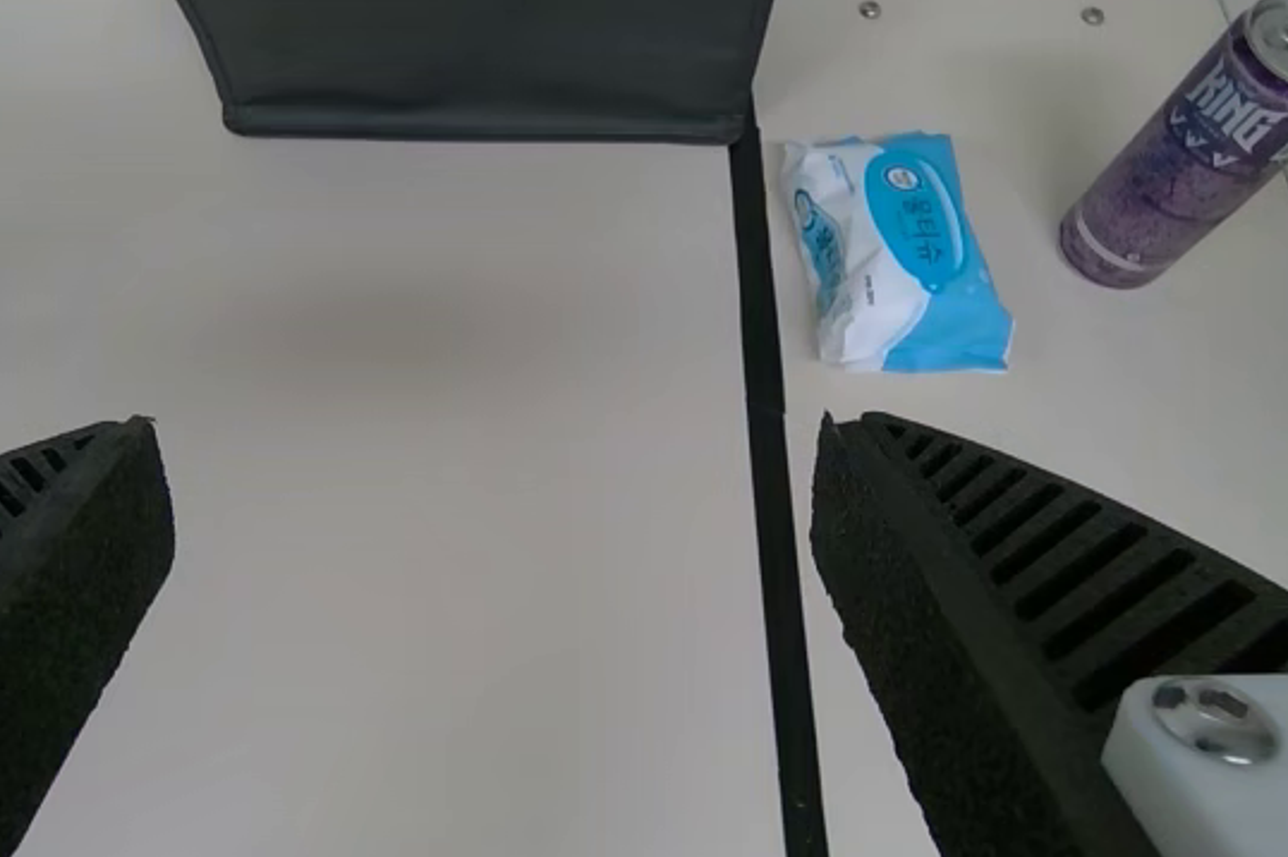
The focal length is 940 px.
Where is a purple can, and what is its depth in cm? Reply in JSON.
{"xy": [1246, 108], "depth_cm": 38.3}
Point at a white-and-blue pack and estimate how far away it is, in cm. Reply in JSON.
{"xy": [896, 264], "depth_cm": 44.2}
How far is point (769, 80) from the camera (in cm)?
56.5
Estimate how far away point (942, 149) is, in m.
0.486
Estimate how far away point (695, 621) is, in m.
0.425
